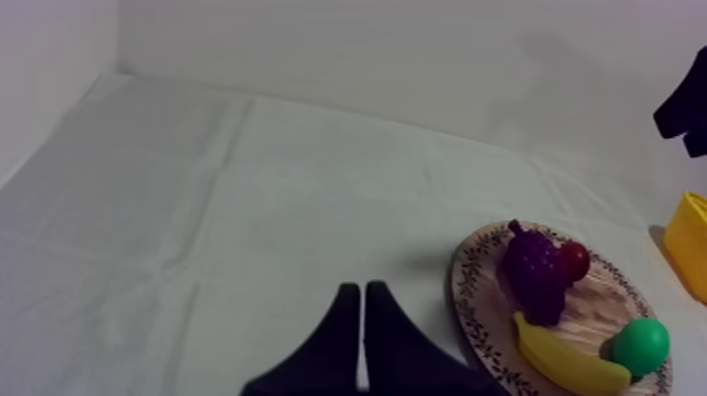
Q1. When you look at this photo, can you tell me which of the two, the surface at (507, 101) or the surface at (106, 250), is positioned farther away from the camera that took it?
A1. Between the surface at (106, 250) and the surface at (507, 101), the one that lies farther from the camera is the surface at (507, 101).

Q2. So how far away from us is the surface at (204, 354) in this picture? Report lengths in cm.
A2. The surface at (204, 354) is at a depth of 27.7 cm.

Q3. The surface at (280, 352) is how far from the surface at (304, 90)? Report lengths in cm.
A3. Measured point to point, the surface at (304, 90) and the surface at (280, 352) are 46.9 cm apart.

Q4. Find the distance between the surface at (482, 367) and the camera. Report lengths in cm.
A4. The estimated depth of the surface at (482, 367) from the camera is 31.0 cm.

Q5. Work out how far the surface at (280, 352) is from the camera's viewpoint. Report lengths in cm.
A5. From the lens, the surface at (280, 352) is about 29.7 cm away.

